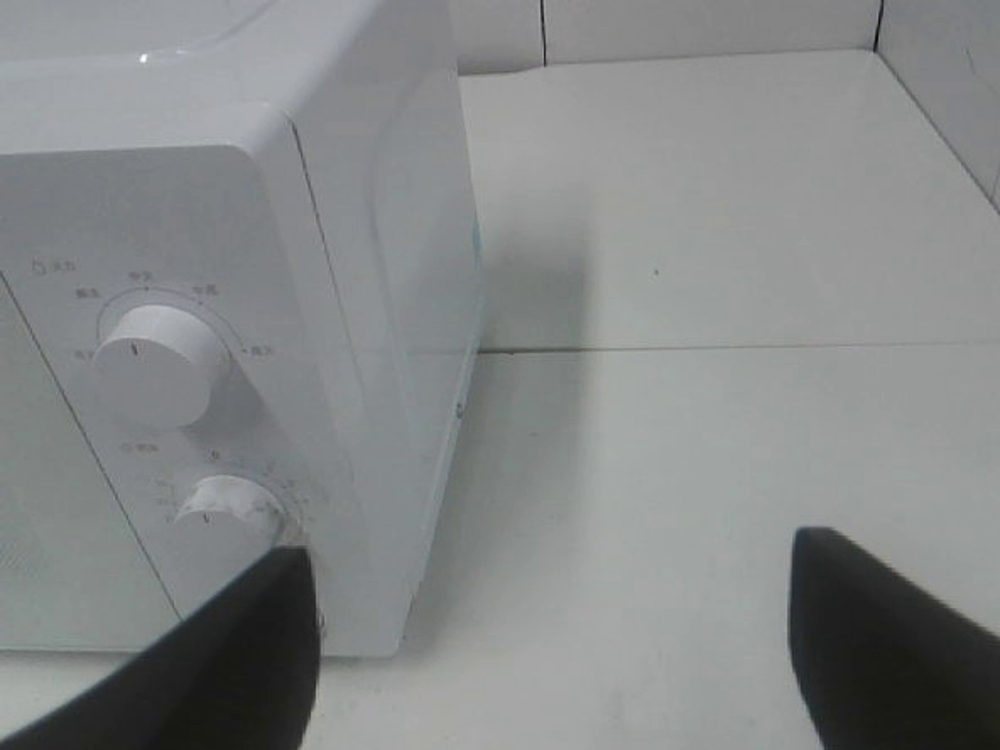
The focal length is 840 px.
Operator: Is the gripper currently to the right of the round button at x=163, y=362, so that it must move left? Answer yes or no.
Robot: yes
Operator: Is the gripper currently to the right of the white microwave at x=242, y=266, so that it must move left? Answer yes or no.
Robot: yes
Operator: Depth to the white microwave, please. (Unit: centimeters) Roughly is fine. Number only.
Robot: 23
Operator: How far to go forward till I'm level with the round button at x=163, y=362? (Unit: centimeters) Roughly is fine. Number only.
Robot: 11
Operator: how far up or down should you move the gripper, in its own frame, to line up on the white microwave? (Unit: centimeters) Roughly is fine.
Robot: up by 2
